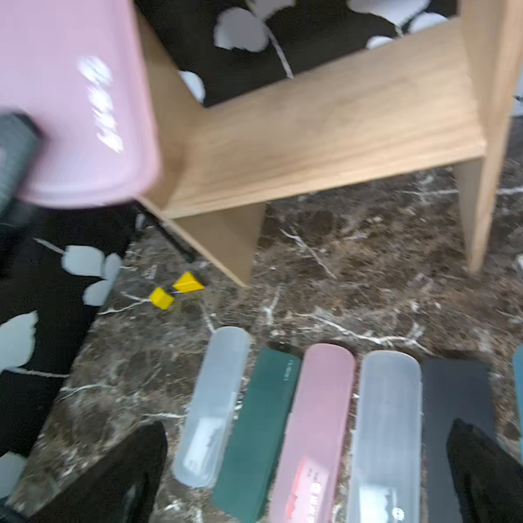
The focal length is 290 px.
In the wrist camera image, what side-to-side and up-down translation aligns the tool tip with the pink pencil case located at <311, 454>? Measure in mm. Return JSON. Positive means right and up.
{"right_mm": 9, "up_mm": -278}
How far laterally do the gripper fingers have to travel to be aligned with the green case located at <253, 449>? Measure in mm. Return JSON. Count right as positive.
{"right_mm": -70}
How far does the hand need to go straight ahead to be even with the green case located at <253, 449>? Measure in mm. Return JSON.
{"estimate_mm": 193}
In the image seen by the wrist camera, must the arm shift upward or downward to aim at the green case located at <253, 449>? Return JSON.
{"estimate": "down"}
